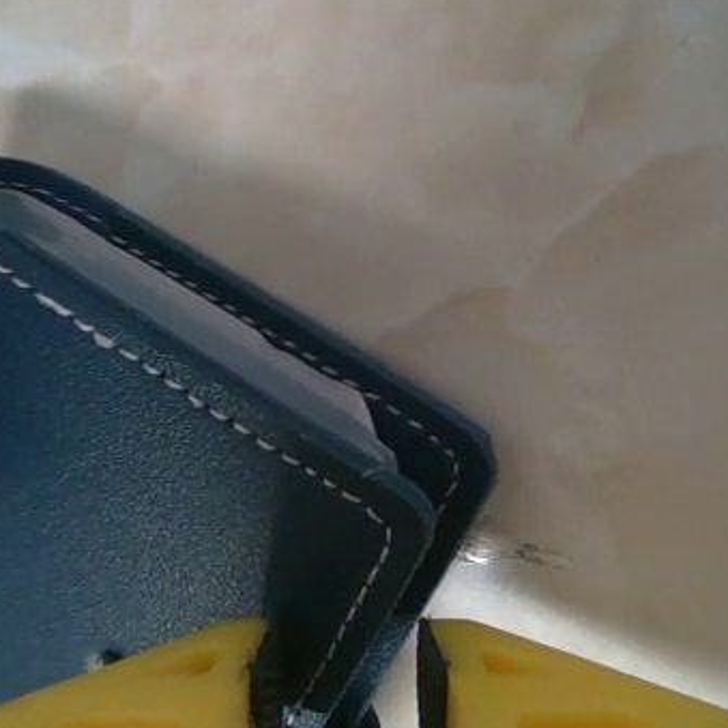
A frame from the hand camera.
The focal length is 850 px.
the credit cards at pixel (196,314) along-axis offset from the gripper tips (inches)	0.7
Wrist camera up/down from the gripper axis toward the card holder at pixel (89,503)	up
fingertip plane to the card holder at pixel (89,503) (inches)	0.4
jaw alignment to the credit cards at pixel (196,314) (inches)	left 0.7 and up 1.3
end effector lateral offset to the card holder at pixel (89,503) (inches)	left 1.2
